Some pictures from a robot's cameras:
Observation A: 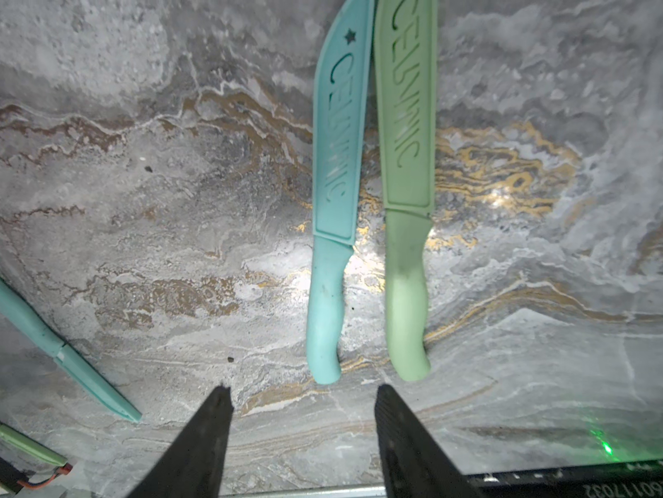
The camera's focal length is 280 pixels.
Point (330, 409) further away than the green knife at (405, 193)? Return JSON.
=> {"estimate": true}
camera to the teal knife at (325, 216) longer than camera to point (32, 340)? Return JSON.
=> {"estimate": false}
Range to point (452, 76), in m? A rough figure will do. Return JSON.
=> {"estimate_m": 0.10}
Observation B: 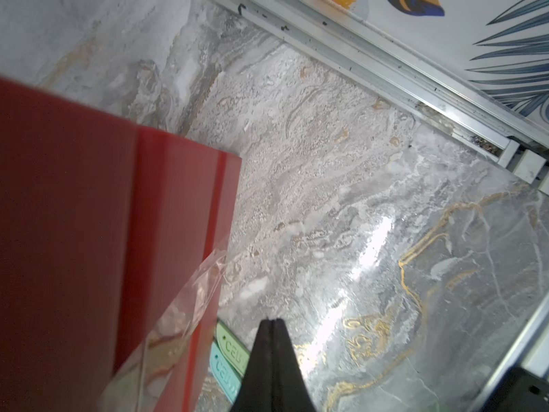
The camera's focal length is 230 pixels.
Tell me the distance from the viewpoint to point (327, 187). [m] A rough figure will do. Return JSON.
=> {"estimate_m": 0.22}
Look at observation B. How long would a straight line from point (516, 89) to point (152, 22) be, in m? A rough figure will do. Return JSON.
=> {"estimate_m": 0.32}
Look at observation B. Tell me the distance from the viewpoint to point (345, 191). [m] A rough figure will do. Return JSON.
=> {"estimate_m": 0.22}
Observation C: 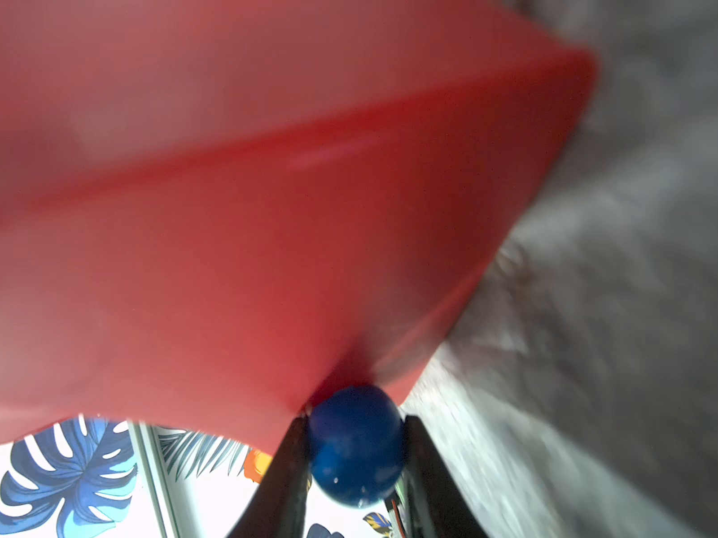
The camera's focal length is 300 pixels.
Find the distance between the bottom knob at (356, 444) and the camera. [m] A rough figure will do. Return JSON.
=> {"estimate_m": 0.08}
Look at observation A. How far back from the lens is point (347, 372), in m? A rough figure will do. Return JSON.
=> {"estimate_m": 0.17}
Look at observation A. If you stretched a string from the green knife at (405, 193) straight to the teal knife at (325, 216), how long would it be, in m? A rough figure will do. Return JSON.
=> {"estimate_m": 0.03}
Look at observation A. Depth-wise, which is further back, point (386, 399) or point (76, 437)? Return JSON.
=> {"estimate": "point (76, 437)"}
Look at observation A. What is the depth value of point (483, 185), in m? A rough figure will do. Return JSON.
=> {"estimate_m": 0.11}
